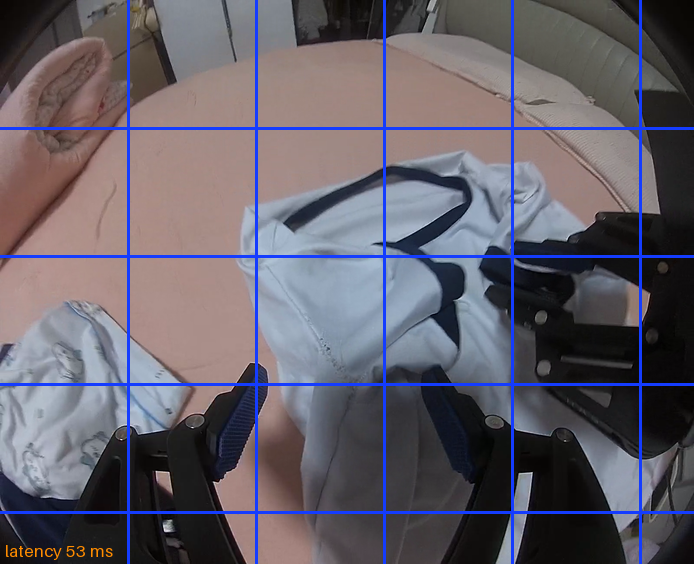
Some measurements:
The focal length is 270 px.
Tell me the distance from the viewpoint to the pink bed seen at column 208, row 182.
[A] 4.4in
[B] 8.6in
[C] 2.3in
B

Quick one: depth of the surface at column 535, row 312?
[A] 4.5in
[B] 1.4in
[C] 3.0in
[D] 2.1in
A

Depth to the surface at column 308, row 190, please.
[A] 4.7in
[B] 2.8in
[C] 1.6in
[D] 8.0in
D

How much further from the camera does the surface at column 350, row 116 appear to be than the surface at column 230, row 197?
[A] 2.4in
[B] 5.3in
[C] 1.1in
A

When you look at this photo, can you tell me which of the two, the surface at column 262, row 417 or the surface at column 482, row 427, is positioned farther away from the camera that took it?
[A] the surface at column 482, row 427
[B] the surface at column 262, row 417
B

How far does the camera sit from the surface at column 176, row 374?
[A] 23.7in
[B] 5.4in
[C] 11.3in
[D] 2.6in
B

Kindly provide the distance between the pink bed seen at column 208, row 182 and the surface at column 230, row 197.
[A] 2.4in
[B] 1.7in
B

